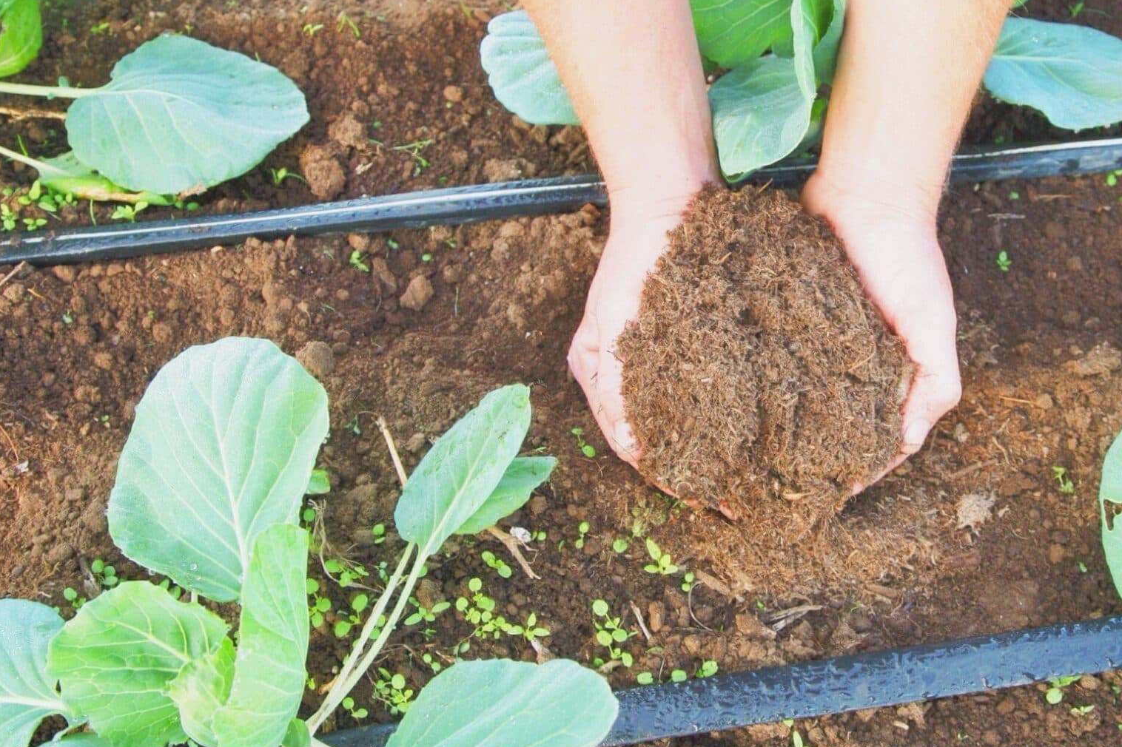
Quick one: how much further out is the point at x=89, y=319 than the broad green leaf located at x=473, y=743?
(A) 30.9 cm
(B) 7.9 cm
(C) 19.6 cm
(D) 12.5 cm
C
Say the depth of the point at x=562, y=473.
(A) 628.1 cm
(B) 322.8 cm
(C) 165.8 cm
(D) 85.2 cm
D
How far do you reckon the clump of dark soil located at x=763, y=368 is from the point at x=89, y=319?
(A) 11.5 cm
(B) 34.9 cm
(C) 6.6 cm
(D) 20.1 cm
B
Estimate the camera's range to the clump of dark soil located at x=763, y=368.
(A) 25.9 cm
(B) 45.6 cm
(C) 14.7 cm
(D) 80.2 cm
D
